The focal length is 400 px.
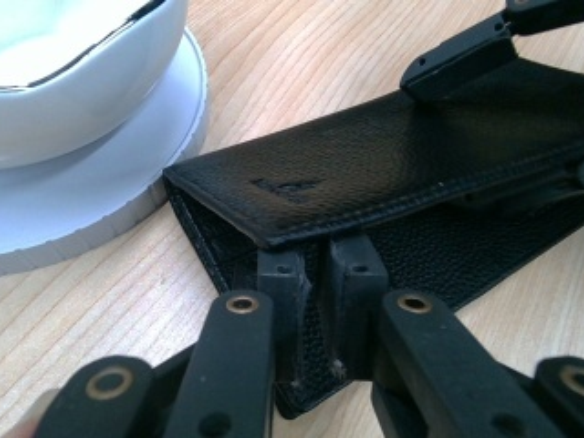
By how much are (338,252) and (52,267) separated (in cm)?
11.5

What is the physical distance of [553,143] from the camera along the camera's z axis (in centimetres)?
11.7

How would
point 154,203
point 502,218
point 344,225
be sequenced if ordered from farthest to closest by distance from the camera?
point 502,218, point 154,203, point 344,225

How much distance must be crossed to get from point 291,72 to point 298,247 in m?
0.15

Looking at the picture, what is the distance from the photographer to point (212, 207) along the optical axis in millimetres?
101

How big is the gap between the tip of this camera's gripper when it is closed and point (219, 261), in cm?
3.3

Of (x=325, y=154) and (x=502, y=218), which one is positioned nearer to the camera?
(x=325, y=154)

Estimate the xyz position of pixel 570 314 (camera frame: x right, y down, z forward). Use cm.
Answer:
(10.9, 3.8, 16.3)

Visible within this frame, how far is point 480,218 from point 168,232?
0.13 m

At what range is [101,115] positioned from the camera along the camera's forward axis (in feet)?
0.39

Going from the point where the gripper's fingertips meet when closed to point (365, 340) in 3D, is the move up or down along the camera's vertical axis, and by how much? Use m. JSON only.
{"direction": "down", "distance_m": 0.017}

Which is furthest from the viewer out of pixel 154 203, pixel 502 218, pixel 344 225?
pixel 502 218

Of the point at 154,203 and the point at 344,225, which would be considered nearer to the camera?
the point at 344,225

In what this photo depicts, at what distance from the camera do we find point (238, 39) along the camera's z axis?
0.717ft

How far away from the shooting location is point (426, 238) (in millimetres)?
168

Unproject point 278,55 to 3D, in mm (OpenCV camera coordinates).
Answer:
(-8, -89, 216)

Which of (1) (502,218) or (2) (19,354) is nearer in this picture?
(2) (19,354)

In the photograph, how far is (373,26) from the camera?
24.2 centimetres

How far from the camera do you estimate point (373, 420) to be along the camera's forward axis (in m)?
0.13

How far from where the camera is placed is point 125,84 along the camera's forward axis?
0.12 meters

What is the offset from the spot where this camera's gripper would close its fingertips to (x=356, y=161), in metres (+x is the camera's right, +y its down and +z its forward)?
(0.017, -0.024, 0.004)

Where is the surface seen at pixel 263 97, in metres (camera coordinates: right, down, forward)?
(-0.015, -0.061, 0.199)

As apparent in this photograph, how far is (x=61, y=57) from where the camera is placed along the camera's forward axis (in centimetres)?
17.0

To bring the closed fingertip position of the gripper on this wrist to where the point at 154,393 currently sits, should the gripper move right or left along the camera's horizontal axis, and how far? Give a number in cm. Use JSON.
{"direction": "left", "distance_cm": 2.2}

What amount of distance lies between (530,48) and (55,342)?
11.64 inches

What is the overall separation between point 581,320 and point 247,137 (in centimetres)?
15.7

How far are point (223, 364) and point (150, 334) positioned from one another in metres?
0.09
